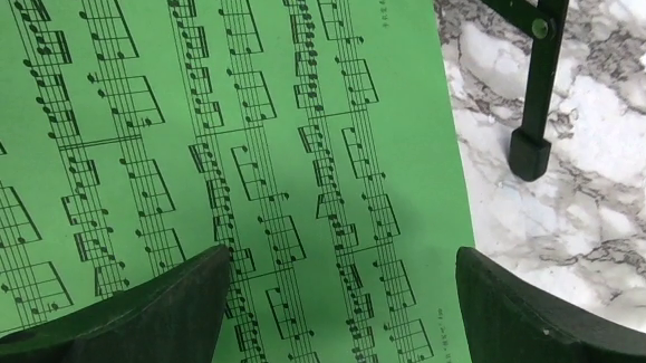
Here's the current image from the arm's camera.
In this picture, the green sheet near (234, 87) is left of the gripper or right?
left
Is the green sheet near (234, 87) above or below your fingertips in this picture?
above
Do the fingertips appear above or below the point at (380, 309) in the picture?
above
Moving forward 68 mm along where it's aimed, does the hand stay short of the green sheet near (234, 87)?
no
